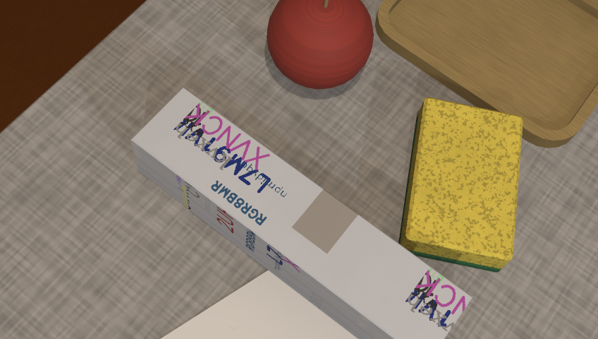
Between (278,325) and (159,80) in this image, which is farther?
(159,80)

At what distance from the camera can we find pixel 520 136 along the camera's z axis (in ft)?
1.627

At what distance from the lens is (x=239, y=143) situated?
45.7 centimetres

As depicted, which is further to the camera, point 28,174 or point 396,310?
point 28,174

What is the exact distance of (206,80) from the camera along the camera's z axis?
0.525m

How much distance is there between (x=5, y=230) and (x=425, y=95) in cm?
28.0

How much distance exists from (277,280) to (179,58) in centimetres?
16.6

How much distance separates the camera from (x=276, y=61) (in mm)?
501

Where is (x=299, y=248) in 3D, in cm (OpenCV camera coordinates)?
(0.0, 4.3, 43.3)

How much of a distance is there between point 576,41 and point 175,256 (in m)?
0.316

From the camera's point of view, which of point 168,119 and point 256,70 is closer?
point 168,119

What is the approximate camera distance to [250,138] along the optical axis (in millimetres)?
459

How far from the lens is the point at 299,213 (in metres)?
0.442

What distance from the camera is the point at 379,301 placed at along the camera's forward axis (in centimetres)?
42.4

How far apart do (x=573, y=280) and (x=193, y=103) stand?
10.00 inches

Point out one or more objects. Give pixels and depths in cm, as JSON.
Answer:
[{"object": "box", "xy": [294, 225], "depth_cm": 43.8}]

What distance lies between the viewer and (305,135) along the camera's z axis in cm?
51.3

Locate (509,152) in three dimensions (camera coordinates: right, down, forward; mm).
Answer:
(130, -11, 490)
